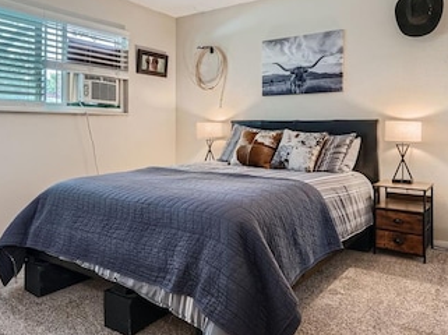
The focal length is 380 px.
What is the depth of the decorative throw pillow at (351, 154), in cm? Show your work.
Edges: (357, 136), (345, 172)
Physical size ≈ 33.8 cm
Size in the image = √((357 − 345)² + (172 − 136)²) = 38 px
Distance = focal length × physical size / size in the image = 380 × 33.8 / 38 = 338.0 cm
